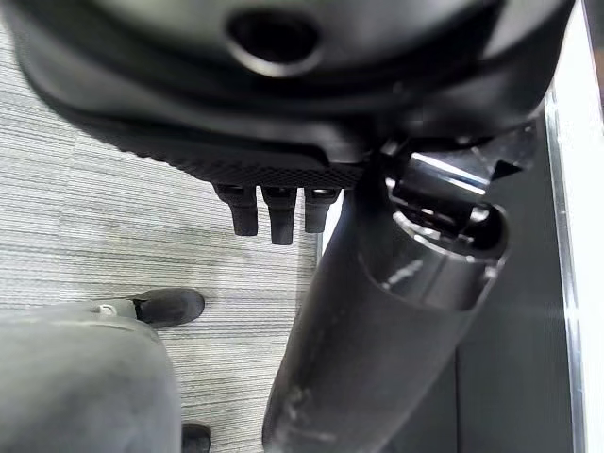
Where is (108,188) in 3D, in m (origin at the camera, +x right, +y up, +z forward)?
(-0.390, 0.093, 0.539)

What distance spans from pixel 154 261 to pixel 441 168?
0.603 m

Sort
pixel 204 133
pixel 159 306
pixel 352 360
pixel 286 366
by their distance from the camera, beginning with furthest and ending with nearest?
pixel 159 306
pixel 286 366
pixel 352 360
pixel 204 133

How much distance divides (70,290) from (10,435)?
498 mm

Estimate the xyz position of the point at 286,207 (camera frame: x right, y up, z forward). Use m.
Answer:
(-0.014, 0.014, 0.134)

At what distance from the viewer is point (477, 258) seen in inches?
2.62

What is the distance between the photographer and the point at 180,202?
1.923ft

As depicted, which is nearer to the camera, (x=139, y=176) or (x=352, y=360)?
(x=352, y=360)

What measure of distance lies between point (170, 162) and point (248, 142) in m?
0.023

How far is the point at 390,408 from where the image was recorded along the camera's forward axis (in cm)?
8.9

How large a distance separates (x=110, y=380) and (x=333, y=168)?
192 millimetres

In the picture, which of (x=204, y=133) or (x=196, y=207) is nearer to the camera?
(x=204, y=133)

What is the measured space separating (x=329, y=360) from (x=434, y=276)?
0.147 feet

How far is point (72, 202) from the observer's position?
20.27 inches

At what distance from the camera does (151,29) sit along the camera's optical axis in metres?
0.044

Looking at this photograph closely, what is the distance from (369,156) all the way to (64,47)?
0.196 ft

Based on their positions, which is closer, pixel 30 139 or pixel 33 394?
pixel 33 394

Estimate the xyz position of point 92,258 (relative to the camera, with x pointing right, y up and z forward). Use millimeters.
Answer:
(-404, -37, 520)

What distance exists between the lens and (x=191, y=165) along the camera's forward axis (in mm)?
73

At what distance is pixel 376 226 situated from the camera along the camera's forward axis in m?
0.073

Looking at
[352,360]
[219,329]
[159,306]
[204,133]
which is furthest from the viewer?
[219,329]

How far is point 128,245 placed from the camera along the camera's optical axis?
0.543 metres

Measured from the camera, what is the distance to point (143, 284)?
0.547 m
